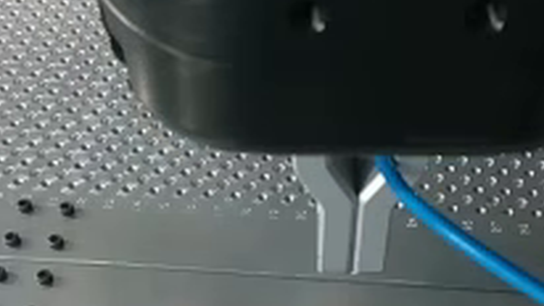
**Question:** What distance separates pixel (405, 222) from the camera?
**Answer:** Pixel (405, 222) sits about 57.1 cm away.

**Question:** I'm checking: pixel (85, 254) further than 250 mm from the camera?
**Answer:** yep

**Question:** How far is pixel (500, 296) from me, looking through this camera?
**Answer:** Roughly 52.6 cm from the viewpoint.

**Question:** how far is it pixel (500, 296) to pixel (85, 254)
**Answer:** My estimate is 28.2 cm.

